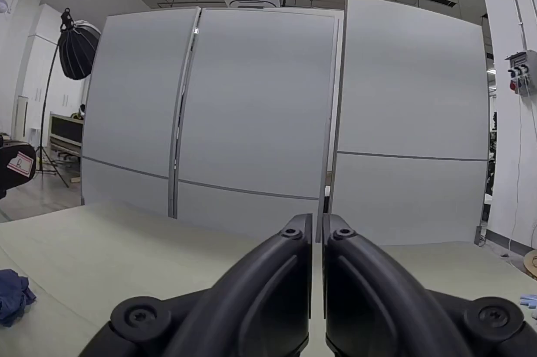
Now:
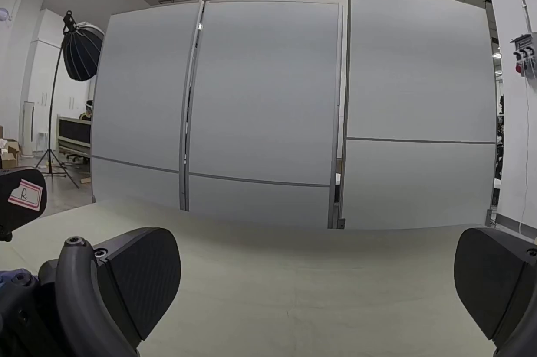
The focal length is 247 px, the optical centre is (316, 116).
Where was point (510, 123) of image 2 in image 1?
[503, 139]
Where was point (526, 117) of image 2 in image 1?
[518, 133]
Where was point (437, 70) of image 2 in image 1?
[430, 86]
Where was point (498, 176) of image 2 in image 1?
[489, 191]
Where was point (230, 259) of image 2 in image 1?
[215, 270]
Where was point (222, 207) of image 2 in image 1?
[211, 215]
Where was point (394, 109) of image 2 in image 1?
[386, 124]
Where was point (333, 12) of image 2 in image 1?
[328, 24]
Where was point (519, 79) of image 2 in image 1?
[513, 96]
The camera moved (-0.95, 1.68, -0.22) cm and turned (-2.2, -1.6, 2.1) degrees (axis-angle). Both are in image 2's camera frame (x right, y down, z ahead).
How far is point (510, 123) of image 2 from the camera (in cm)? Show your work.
Same point in image 1: (503, 139)
Lens distortion: too large to triangulate
Depth ≈ 201.4 cm
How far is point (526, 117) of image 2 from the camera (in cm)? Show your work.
Same point in image 1: (518, 133)
Lens distortion: too large to triangulate
Depth ≈ 177.6 cm
